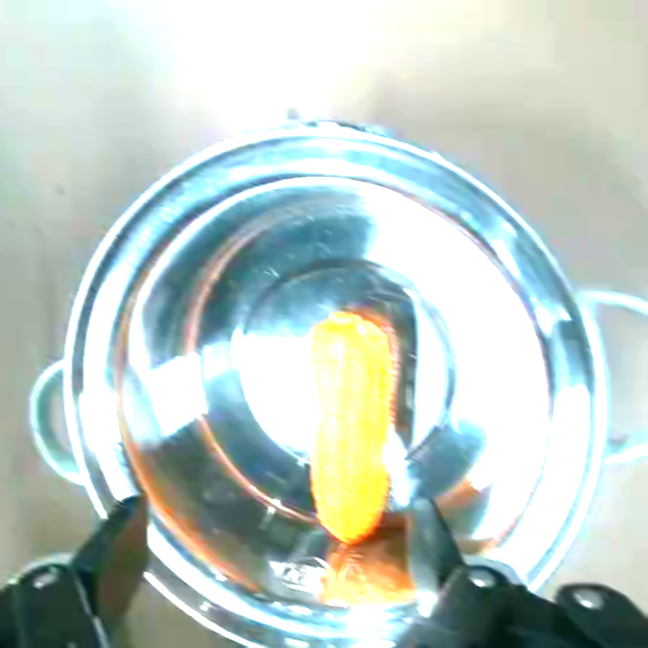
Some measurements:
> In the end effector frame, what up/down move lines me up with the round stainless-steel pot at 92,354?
up by 1.2 inches
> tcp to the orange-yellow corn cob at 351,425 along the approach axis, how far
4.6 inches
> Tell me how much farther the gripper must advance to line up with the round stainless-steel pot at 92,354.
4.0 inches
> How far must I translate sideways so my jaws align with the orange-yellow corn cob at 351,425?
right by 1.2 inches
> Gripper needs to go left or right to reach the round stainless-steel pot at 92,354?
left
